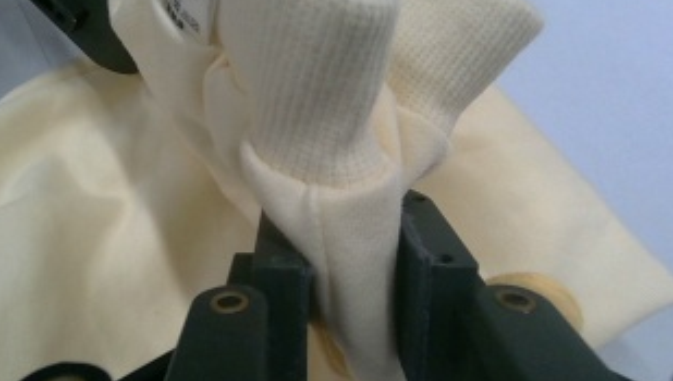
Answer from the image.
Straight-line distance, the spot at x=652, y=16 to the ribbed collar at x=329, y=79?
~25.1 cm
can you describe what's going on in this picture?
a dark two-jawed gripper is pinching a cream piece of clothing with ribbed bands at the ends. the rest of the fabric is spread out behind it on a pale bluish surface, and a couple of tan patches show on it.
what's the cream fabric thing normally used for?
wearing as clothing
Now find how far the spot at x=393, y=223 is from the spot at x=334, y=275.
~1.4 cm
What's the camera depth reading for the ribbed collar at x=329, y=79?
~6.8 cm
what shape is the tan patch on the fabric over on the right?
it looks round, though the gripper hides part of it.
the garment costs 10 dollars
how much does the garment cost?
it costs 10 dollars.
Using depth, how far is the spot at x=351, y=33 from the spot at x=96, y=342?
~10.5 cm
